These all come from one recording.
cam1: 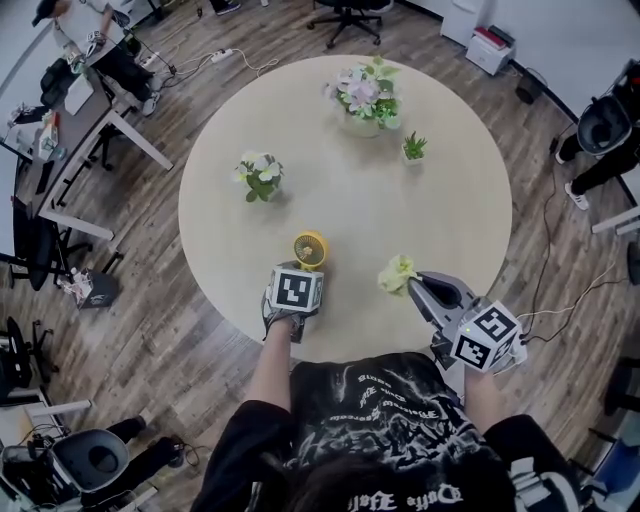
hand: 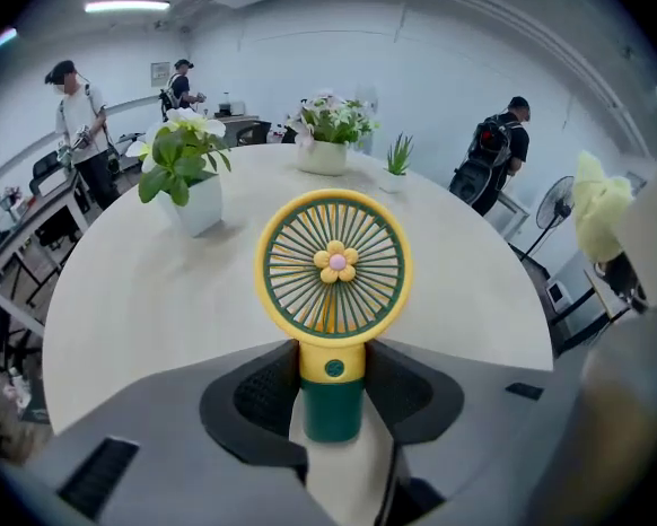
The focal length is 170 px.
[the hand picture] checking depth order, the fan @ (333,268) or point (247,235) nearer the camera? the fan @ (333,268)
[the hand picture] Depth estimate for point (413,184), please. 18.4 inches
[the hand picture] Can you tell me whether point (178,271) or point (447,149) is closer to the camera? point (178,271)
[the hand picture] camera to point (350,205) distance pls 3.8 inches
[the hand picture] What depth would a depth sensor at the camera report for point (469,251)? 10.6 inches
